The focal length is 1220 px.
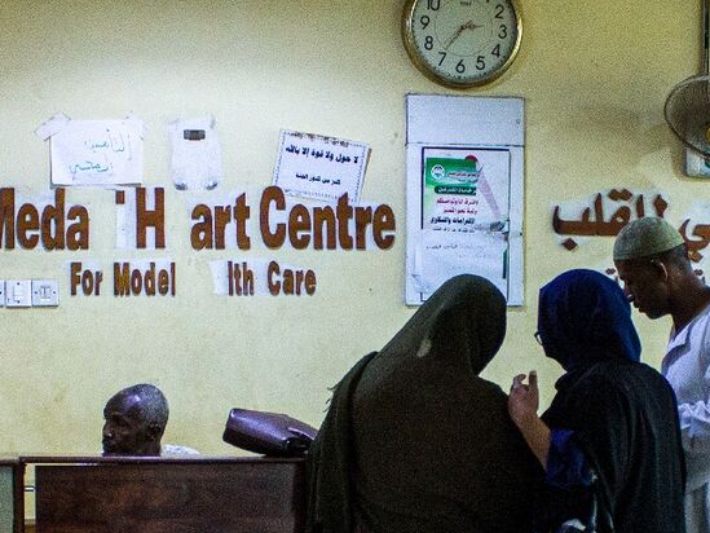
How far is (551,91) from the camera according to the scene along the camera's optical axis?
16.9 feet

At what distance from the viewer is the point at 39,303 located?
4794 mm

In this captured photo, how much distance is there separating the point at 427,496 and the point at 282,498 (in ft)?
1.74

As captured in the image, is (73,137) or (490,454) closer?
(490,454)

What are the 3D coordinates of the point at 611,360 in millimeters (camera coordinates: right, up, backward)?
(522, -191, -2491)

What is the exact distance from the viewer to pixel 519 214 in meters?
5.09

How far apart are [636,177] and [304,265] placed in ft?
4.83

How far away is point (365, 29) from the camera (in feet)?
16.5

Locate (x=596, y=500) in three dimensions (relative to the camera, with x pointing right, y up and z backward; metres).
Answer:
(0.48, -0.46, -2.41)

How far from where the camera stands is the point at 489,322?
2.66m

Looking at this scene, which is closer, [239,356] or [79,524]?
[79,524]

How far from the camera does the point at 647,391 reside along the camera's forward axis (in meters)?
2.46

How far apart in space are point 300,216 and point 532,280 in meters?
1.01

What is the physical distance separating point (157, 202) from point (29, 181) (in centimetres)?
51

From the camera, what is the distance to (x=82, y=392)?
4815mm

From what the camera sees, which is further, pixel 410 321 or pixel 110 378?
pixel 110 378

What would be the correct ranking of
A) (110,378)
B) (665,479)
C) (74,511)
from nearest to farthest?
(665,479)
(74,511)
(110,378)

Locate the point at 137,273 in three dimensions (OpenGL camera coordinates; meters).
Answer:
(-0.87, -0.03, -4.86)

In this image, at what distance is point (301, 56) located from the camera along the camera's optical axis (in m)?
4.98

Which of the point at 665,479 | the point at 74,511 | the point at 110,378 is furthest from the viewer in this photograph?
the point at 110,378

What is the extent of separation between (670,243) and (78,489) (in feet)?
5.05

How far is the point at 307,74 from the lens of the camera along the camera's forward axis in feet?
16.3

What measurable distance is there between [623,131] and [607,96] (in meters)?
0.16
